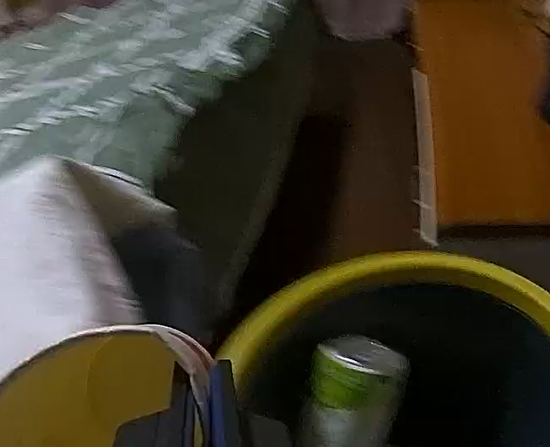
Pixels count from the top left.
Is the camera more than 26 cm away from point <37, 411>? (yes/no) no
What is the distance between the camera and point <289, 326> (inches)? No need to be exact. 13 in
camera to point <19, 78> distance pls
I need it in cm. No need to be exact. 158 cm
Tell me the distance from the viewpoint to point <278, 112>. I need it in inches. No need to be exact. 57 in
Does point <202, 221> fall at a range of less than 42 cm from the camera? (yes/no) no
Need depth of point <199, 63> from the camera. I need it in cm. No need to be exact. 113 cm
